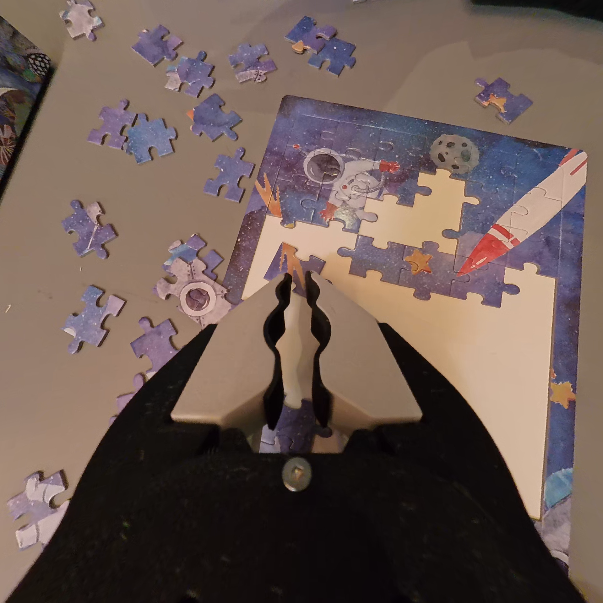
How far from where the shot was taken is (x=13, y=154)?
0.604 feet

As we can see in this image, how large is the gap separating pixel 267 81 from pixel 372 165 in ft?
0.351

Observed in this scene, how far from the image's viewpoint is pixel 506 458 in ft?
0.457

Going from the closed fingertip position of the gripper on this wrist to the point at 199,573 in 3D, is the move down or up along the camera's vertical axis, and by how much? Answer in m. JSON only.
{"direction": "down", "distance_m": 0.056}

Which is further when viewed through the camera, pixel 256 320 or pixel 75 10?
pixel 75 10

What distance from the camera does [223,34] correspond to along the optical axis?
203mm

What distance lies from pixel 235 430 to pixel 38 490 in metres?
0.168

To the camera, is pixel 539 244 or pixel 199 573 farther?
pixel 539 244

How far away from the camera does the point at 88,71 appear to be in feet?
0.649

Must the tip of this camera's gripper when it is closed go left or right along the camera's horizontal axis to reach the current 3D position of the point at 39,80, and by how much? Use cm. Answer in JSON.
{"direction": "left", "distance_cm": 19.6}

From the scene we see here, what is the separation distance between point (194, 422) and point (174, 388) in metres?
0.014

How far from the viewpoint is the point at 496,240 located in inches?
6.45

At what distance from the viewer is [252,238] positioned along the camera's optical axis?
0.168m

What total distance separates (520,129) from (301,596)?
0.268m

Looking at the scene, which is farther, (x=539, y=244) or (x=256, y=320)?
(x=539, y=244)

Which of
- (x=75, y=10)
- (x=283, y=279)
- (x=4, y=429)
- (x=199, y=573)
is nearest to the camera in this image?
(x=199, y=573)

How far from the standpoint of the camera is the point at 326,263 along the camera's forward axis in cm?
16.4

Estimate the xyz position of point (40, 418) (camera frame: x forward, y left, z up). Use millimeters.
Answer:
(148, 153, -69)

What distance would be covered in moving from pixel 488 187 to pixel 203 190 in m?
0.195

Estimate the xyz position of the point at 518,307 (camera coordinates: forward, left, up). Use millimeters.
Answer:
(155, -133, -4)

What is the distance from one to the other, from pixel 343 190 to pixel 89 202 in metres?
0.176

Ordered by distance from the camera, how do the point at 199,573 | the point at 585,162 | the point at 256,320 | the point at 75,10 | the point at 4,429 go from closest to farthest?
the point at 199,573 < the point at 256,320 < the point at 4,429 < the point at 585,162 < the point at 75,10

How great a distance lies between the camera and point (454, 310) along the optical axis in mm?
156

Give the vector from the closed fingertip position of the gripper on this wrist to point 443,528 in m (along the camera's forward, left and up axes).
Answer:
(-0.109, -0.024, -0.053)

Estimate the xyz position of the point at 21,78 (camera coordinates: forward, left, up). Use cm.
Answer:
(18.2, 20.1, 16.0)

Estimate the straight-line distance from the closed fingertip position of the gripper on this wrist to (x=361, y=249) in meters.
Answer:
0.045

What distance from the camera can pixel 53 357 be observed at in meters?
0.155
